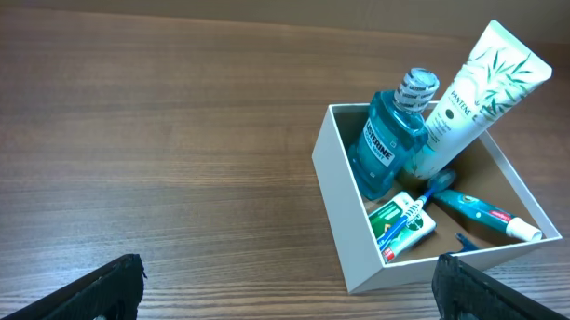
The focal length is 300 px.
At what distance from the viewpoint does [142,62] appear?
49.4cm

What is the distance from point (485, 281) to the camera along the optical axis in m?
0.071

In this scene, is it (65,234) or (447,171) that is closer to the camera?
(65,234)

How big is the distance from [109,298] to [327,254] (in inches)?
11.46

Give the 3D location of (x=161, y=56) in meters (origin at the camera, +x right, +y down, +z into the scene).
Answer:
(-0.206, -0.174, 0.509)

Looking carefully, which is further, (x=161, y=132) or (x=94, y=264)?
(x=161, y=132)

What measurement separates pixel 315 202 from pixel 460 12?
0.535 metres

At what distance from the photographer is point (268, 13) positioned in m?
0.582

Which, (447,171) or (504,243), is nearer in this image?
(504,243)

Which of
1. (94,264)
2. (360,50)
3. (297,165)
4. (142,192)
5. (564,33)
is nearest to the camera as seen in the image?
(94,264)

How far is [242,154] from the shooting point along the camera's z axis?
0.411 m

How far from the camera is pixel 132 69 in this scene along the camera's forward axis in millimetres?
483

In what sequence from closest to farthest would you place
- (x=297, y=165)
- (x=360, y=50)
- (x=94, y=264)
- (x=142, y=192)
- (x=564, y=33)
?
(x=94, y=264)
(x=142, y=192)
(x=297, y=165)
(x=360, y=50)
(x=564, y=33)

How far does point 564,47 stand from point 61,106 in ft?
3.341

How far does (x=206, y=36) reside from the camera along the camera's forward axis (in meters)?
0.553

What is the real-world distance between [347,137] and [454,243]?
0.188 metres

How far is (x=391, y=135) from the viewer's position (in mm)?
304

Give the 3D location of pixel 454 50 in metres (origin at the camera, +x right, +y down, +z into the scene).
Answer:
(0.356, -0.230, 0.626)

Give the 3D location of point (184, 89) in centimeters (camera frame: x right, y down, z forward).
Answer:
(-15.4, -10.8, 46.9)

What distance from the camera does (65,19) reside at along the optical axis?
0.536 metres

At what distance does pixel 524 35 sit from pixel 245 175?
2.382ft

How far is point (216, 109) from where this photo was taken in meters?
0.453

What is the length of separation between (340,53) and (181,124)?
12.87 inches
